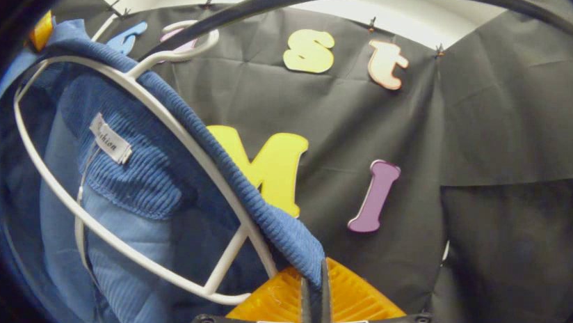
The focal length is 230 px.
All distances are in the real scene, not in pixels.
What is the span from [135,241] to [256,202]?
129mm

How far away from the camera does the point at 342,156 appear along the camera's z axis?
69.5 cm

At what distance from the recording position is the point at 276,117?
2.240ft

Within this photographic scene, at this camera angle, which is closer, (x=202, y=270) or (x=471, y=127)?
(x=202, y=270)

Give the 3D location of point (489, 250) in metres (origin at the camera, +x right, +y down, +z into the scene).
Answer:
(0.625, 0.311, 0.417)

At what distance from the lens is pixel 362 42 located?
0.790m

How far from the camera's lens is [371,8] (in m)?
0.881

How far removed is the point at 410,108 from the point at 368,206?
1.561ft

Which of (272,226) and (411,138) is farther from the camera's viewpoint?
(411,138)

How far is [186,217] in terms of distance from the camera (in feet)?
0.560

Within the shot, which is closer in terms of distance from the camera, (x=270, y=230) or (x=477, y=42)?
(x=270, y=230)

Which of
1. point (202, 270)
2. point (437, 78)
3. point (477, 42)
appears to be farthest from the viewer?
point (437, 78)

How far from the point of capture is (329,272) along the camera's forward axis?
0.382 ft

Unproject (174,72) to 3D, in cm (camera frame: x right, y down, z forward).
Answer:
(-41.3, -36.5, 67.0)

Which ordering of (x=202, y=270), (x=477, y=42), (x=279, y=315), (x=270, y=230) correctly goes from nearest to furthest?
(x=279, y=315)
(x=270, y=230)
(x=202, y=270)
(x=477, y=42)

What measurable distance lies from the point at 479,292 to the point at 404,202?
50.0 cm

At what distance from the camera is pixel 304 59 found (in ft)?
2.397

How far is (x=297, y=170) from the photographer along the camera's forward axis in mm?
660

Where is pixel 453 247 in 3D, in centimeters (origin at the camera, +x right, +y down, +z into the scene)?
(63.3, 37.3, 61.8)

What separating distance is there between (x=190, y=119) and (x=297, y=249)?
0.358 ft

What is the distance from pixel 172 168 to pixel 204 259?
9.2 centimetres

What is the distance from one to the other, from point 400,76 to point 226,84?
0.689 meters

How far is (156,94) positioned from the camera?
4.75 inches
